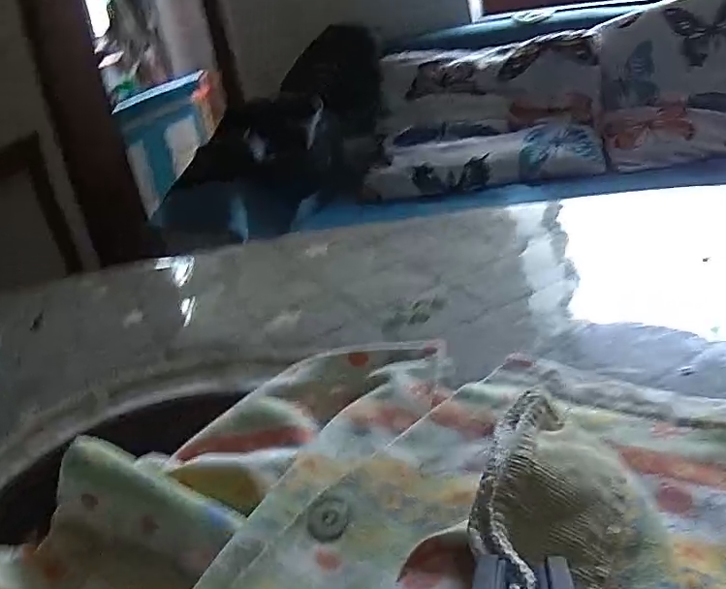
Query: Say whether the shirt at (713, 477) is located less than 9 cm from the camera that shot this. True or false?
Result: false
Query: Find the distance between the surface at (608, 201) and the camera. Roughly is fine.
Result: 48 cm
Query: The surface at (31, 139) is how far from the camera? Roughly is fine.
Result: 264 cm
Query: i need the depth for the surface at (513, 77)
Roughly is fine.
Result: 175 cm
